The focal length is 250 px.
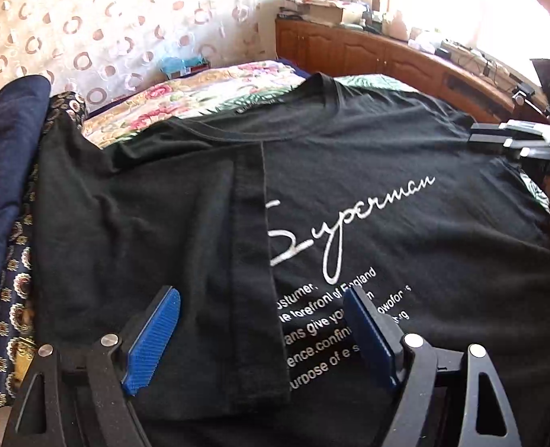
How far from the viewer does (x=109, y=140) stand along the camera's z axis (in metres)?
0.720

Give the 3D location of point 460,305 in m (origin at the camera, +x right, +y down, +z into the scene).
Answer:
(0.112, 0.048, 0.111)

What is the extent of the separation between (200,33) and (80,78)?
3.012 feet

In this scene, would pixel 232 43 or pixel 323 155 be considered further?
pixel 232 43

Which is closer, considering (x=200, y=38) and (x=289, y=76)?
(x=289, y=76)

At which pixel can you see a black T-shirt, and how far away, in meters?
(367, 166), 0.188 meters

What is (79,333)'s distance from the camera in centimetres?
8.8

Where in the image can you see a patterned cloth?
(16, 303)

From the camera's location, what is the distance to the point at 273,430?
0.079 metres

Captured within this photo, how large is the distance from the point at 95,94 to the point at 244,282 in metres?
1.905

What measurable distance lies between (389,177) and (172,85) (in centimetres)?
121.4

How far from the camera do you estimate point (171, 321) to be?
0.098 metres

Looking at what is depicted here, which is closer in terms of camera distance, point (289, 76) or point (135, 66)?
point (289, 76)

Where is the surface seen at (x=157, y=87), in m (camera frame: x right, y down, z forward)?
(-0.579, -0.686, 1.002)

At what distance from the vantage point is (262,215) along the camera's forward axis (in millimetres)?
150

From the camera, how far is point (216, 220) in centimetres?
14.7

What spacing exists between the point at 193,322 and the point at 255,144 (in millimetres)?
147

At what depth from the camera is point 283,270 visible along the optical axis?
5.07 inches

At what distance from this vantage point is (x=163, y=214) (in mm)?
150
